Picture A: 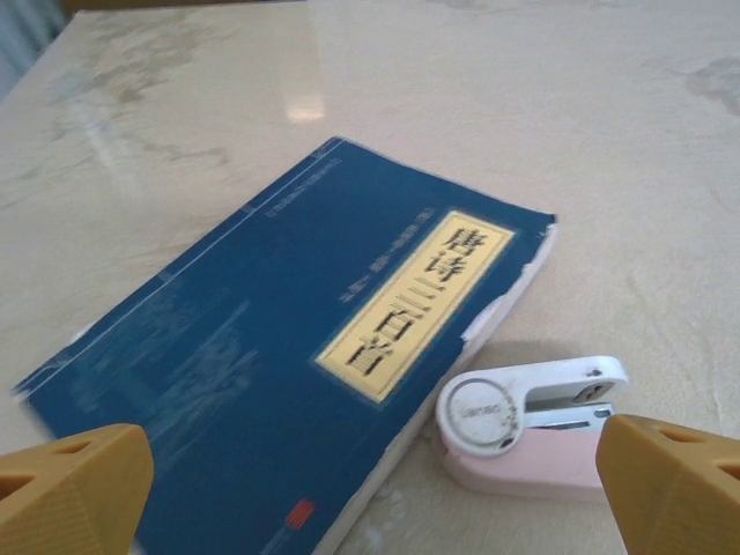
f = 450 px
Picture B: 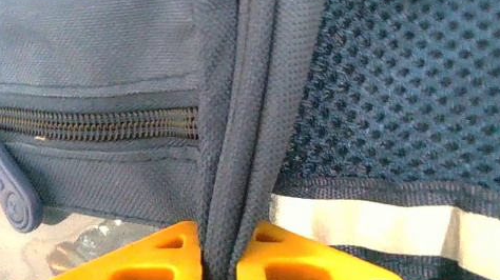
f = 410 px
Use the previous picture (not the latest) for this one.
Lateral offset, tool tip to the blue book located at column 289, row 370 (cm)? Something like 2.9 cm left.
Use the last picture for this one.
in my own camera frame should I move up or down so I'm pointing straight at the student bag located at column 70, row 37 Direction: up.
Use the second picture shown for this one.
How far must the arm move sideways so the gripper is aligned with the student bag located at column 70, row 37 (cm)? My estimate is 3.9 cm left.
